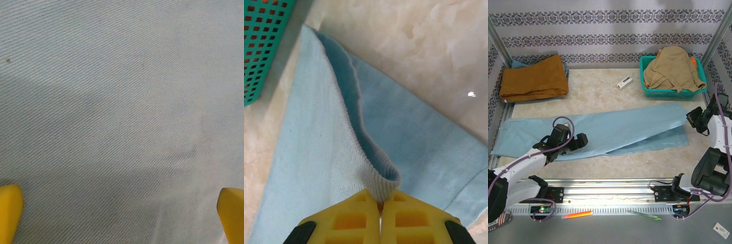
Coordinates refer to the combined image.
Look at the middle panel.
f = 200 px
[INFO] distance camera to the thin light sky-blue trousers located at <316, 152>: 10.6 in
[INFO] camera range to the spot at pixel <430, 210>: 2.7 in
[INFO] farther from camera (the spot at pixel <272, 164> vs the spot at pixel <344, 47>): the spot at pixel <272, 164>
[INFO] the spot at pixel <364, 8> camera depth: 8.0 in
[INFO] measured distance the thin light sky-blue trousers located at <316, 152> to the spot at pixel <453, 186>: 6.8 in
